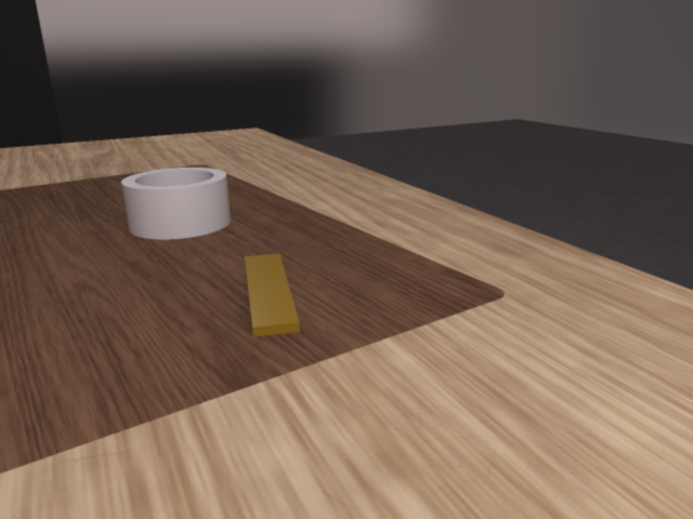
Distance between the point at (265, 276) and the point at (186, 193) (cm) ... 15.1
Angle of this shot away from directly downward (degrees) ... 69
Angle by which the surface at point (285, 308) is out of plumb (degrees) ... 90
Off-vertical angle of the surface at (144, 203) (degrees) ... 0
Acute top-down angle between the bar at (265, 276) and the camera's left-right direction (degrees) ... 78
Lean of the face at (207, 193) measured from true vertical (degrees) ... 0
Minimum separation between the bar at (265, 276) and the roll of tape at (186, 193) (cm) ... 9.7
